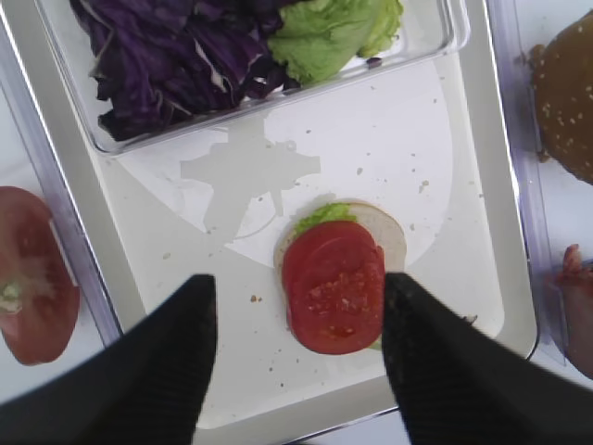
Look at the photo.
1. What is the Euclidean distance from the gripper fingertips to the red tomato slice seen at (40, 298)? Round it. Spell it out.
Eighteen centimetres.
